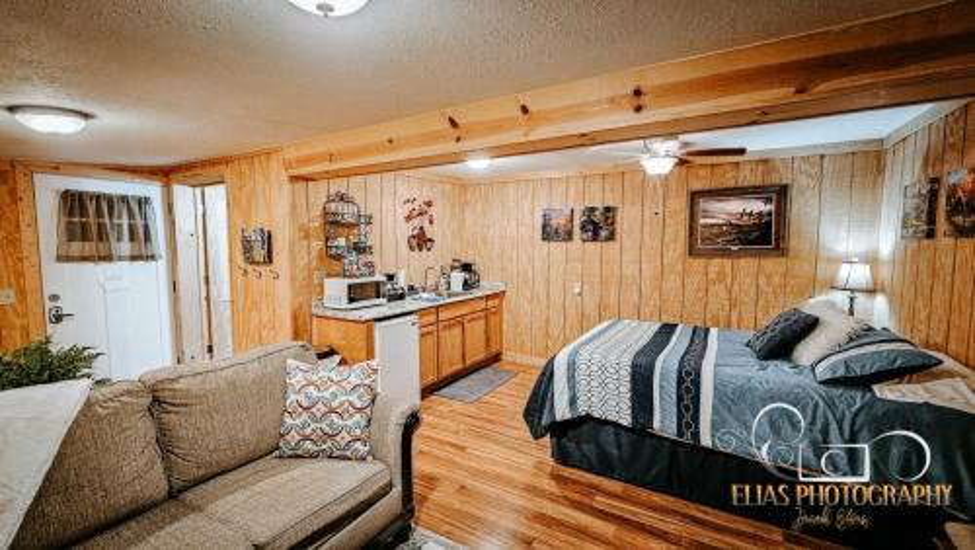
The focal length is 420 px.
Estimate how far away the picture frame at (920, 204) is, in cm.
269.5
